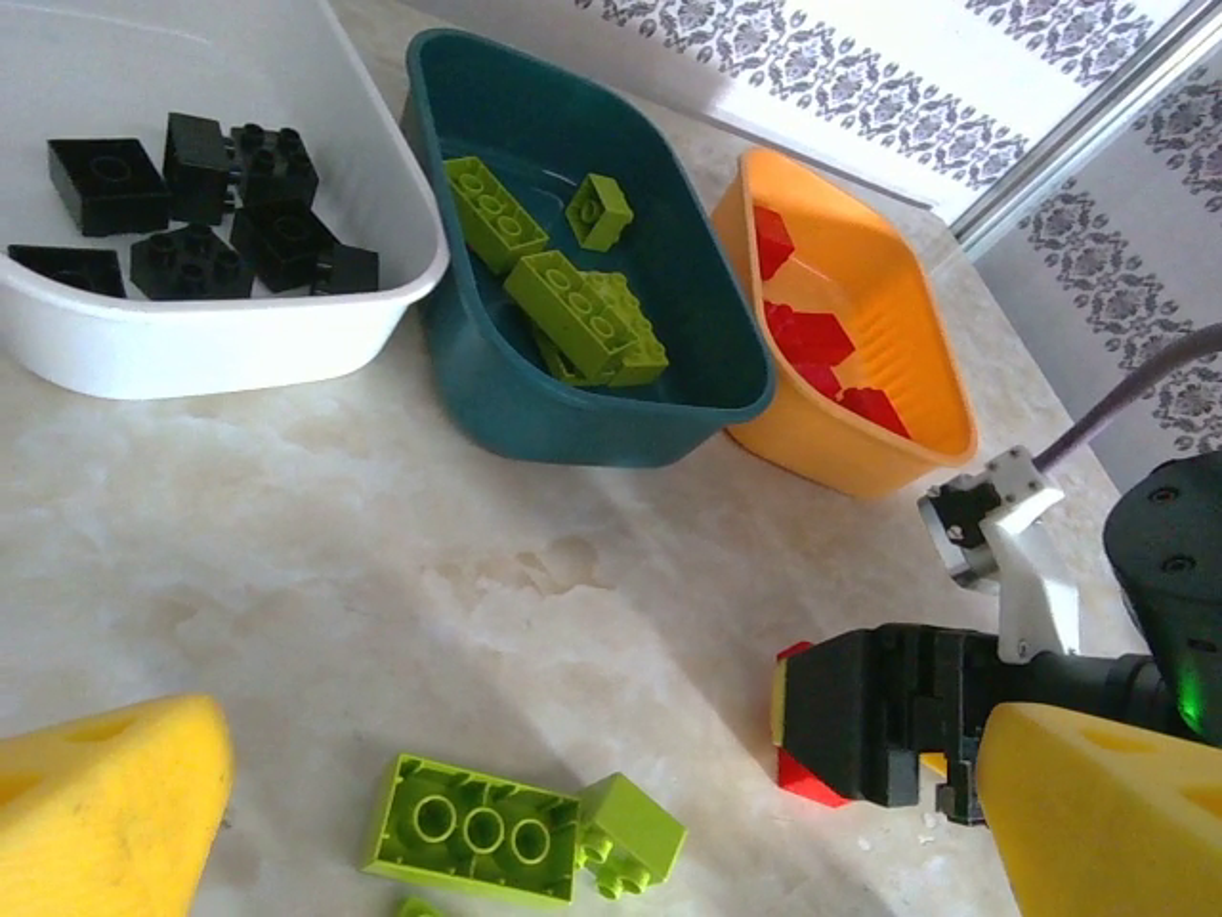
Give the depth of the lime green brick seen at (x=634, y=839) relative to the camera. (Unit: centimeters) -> approximately 24.0 cm
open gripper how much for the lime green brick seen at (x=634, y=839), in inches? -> approximately 1.4 in
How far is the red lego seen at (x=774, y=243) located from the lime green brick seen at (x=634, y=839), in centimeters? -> approximately 40.4 cm
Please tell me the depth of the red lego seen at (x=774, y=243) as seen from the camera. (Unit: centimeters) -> approximately 51.7 cm
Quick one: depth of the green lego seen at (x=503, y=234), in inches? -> approximately 15.2 in
